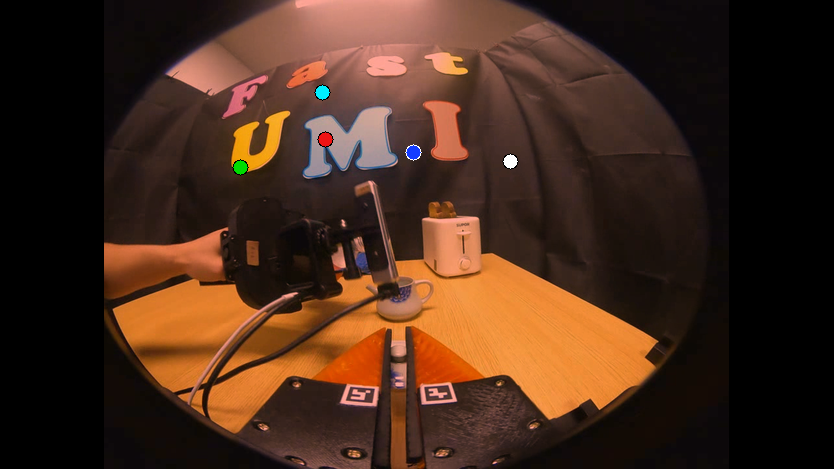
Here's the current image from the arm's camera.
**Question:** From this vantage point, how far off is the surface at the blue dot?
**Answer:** 71.3 centimeters

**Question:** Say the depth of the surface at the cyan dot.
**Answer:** 63.1 centimeters

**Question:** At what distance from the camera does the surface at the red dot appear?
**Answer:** 65.2 centimeters

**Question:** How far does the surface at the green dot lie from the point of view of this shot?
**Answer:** 58.3 centimeters

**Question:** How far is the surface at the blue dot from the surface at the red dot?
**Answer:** 34.3 centimeters

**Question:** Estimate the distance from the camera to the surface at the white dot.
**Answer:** 72.8 centimeters

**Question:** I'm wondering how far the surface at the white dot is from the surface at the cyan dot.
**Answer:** 86.6 centimeters

